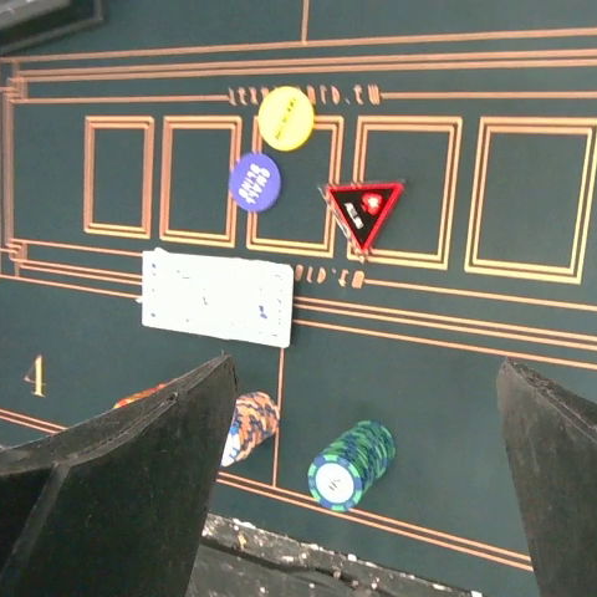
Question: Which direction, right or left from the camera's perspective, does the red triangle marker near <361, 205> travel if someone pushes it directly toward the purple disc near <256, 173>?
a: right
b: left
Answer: b

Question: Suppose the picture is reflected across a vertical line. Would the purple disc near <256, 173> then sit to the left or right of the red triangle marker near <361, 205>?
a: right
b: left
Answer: a

